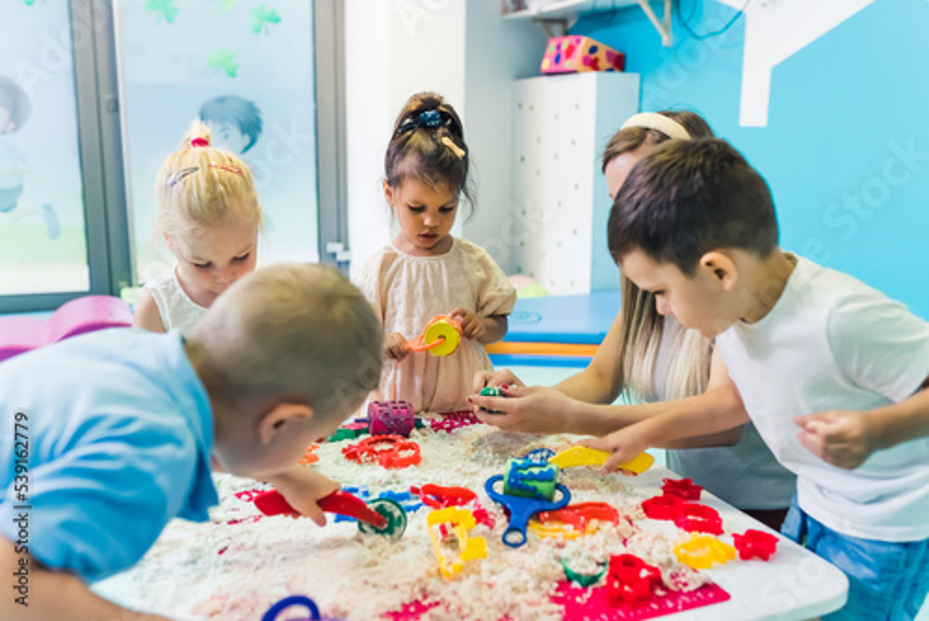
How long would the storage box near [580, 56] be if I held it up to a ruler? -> Probably 255 mm.
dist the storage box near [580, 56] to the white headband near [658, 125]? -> Just about 1992 mm.
